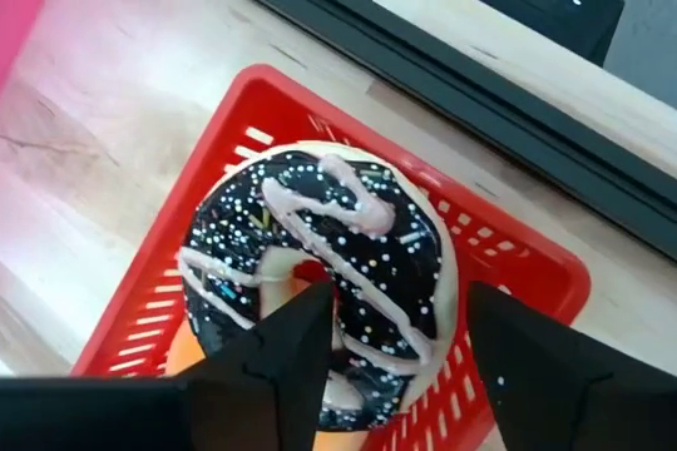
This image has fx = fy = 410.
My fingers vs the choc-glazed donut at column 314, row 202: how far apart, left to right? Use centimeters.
Left 2.2 centimeters.
